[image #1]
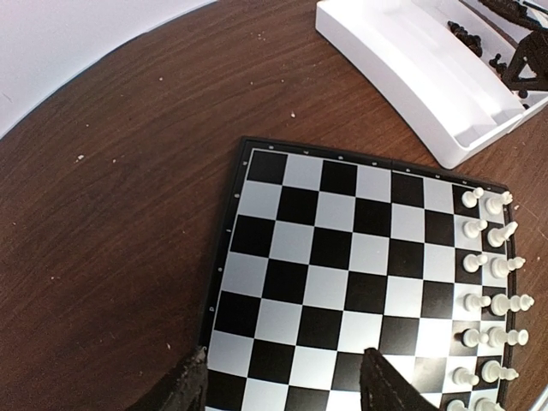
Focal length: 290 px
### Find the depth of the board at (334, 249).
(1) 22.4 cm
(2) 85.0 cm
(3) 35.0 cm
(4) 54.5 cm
(1)

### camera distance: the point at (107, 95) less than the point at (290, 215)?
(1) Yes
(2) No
(2)

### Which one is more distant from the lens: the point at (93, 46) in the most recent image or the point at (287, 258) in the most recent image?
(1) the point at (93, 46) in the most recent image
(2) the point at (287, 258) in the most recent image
(1)

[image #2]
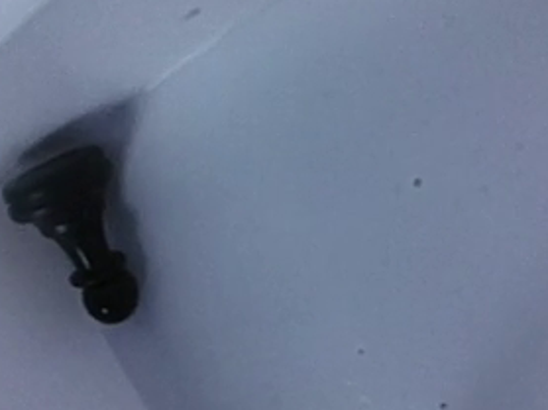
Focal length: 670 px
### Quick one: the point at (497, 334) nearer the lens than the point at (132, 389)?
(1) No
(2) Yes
(2)

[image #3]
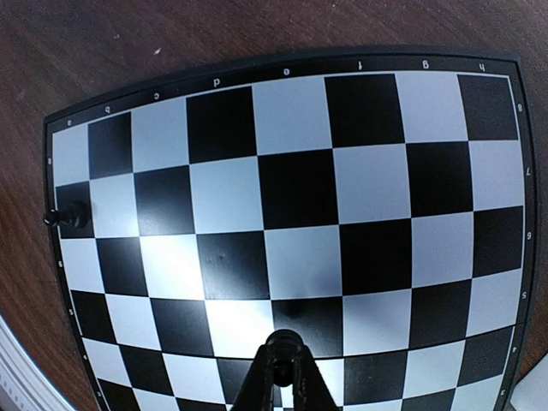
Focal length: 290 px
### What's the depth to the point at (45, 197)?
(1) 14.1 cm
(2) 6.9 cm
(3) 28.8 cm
(1)

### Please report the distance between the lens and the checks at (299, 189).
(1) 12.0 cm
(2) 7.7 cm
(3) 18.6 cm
(1)

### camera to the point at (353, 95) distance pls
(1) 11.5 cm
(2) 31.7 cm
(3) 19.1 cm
(1)

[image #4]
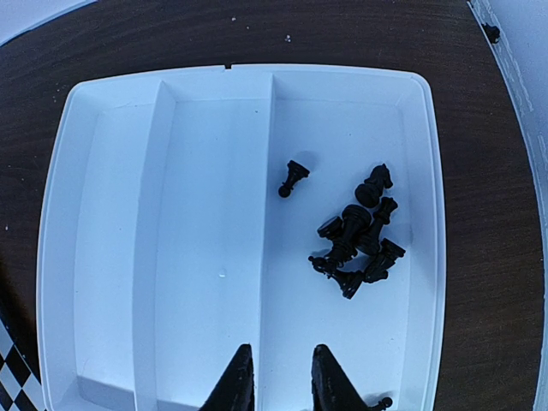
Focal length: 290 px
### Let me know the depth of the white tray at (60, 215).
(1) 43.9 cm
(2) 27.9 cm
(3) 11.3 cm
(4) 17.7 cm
(4)

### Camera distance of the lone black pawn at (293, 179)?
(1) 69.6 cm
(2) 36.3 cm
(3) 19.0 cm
(3)

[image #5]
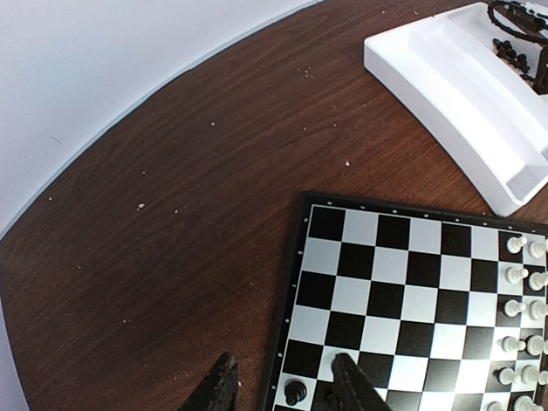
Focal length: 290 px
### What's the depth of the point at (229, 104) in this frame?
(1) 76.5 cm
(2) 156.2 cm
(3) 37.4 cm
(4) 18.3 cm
(3)

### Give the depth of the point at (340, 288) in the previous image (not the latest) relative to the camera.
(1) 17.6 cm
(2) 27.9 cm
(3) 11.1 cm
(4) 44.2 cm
(1)

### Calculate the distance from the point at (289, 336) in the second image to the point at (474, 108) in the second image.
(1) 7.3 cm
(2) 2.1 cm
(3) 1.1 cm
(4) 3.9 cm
(4)

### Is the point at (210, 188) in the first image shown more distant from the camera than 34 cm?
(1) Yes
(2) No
(2)

